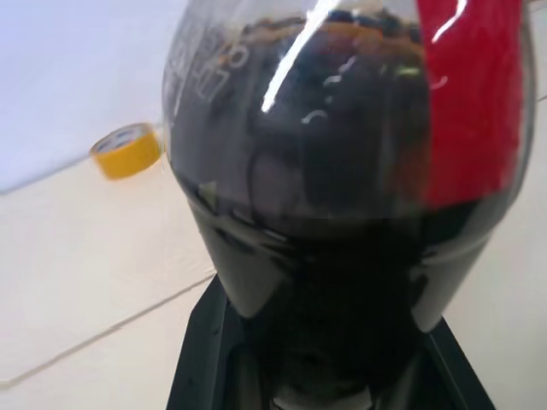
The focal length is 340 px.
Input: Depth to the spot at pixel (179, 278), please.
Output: It's roughly 25.8 centimeters from the lens.
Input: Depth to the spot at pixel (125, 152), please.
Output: It's roughly 41.6 centimeters from the lens.
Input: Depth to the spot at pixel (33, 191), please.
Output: It's roughly 46.9 centimeters from the lens.
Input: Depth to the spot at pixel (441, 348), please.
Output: It's roughly 6.7 centimeters from the lens.
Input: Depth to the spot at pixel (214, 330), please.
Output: It's roughly 6.5 centimeters from the lens.
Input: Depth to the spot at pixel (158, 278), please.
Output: It's roughly 26.3 centimeters from the lens.
